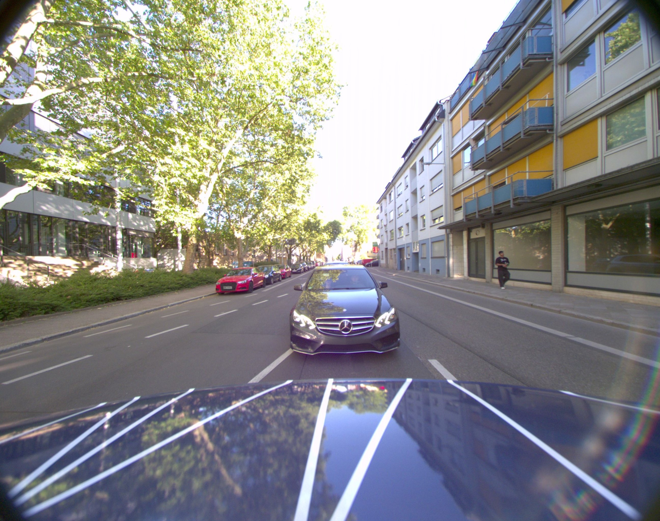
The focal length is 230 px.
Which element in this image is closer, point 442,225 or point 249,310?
point 249,310

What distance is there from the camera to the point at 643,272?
1270cm

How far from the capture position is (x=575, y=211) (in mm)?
8387

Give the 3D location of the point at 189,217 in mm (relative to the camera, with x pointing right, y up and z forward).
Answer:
(-8029, 2602, 13134)

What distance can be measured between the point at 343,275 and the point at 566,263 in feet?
30.6

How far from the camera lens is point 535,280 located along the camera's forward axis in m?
10.2

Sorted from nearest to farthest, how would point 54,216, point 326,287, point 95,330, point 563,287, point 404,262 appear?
point 326,287 → point 95,330 → point 563,287 → point 54,216 → point 404,262

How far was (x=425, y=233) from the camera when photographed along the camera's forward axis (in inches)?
862

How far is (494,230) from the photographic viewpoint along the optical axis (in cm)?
1265

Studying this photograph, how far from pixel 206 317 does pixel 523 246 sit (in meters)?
15.8

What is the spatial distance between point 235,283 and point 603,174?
586 inches

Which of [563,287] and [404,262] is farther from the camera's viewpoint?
[404,262]

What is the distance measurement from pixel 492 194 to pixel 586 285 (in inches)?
189

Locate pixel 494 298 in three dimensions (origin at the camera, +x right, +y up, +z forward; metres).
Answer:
(6.63, -1.44, 9.41)

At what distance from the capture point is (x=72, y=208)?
19.1 m

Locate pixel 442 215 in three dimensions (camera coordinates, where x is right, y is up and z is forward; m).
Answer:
(8.92, 3.83, 18.62)

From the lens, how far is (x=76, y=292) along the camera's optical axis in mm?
8588

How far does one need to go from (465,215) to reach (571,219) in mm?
4384

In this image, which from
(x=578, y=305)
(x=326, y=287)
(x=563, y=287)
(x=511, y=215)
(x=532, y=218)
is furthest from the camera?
(x=511, y=215)

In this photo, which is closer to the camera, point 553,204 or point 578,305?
point 578,305

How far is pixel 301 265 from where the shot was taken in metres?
33.4

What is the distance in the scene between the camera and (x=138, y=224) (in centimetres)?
2548

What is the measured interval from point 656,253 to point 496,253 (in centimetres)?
1145
